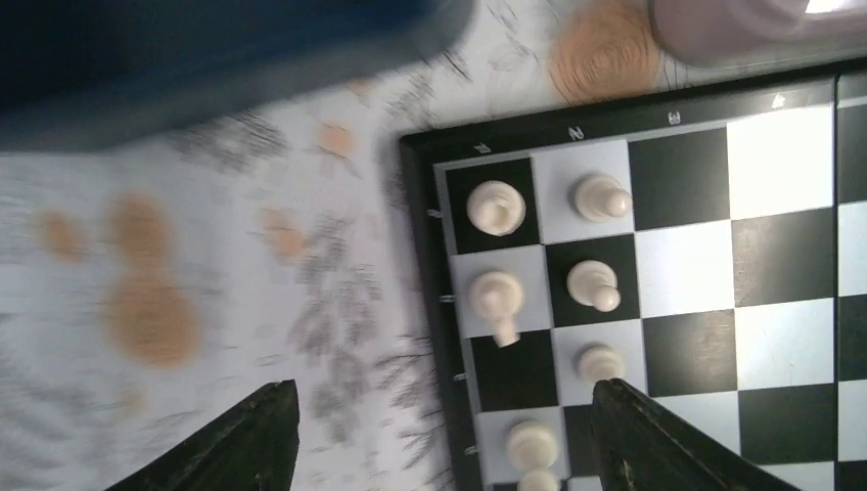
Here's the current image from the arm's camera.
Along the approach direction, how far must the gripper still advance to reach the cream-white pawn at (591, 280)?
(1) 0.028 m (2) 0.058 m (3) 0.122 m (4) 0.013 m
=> (2)
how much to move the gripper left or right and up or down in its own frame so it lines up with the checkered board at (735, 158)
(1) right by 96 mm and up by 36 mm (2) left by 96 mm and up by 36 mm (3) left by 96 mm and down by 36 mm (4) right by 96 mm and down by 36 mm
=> (1)
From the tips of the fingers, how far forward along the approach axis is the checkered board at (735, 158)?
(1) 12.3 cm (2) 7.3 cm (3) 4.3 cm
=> (2)
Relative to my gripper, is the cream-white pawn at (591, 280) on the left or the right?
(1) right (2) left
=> (1)
